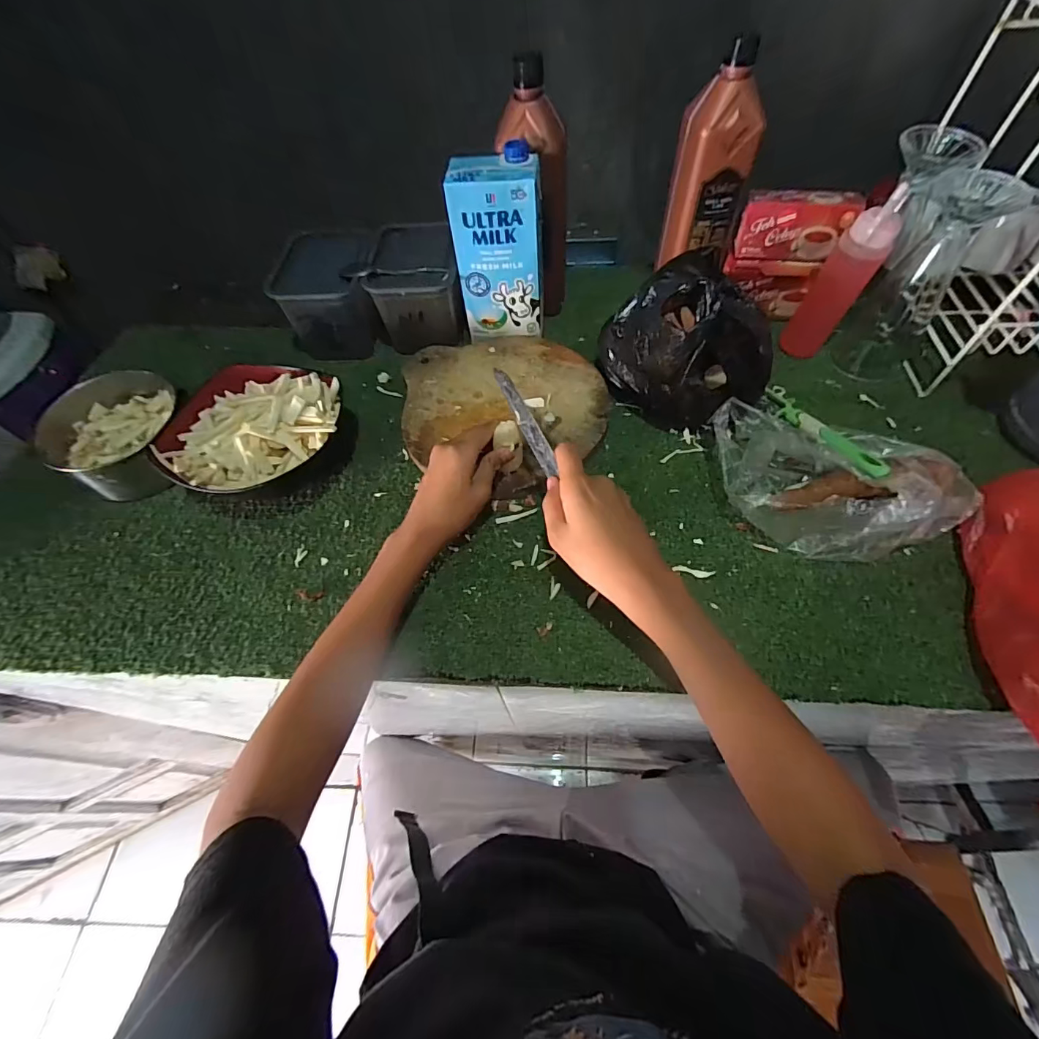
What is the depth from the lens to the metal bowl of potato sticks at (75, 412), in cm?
54.5
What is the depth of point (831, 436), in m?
0.49
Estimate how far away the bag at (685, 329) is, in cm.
49.4
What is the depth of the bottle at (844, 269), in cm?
53.2
